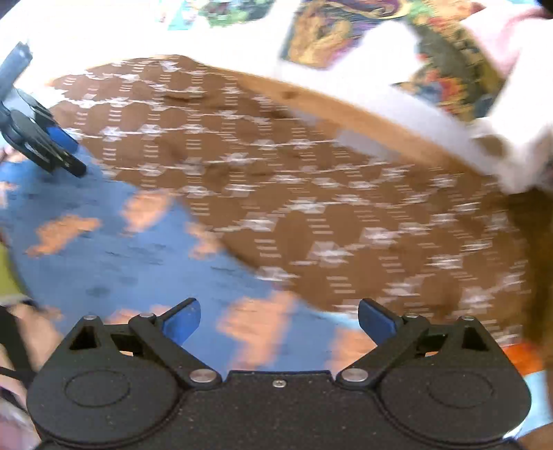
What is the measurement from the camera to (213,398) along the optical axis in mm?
48

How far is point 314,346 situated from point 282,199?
196 mm

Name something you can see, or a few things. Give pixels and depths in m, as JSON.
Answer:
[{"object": "pants", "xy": [104, 249], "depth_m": 0.224}]

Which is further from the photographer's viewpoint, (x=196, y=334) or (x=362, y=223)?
(x=362, y=223)

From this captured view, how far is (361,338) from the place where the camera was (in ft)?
0.714

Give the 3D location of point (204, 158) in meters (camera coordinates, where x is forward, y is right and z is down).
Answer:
(0.374, -0.118, -0.124)

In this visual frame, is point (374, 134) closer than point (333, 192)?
No

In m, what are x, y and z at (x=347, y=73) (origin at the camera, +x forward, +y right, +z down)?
(0.505, 0.158, -0.391)

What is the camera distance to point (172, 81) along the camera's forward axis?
1.393 ft

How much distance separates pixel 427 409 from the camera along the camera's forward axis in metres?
0.040

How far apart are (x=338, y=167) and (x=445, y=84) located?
0.352m

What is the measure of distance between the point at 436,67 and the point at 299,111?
356 mm

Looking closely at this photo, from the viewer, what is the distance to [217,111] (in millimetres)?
449

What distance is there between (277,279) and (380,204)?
20.9 cm

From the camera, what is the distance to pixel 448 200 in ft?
1.192

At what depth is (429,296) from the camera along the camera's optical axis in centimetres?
24.2

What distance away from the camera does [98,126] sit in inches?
12.50

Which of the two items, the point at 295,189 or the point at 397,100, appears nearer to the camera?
the point at 295,189
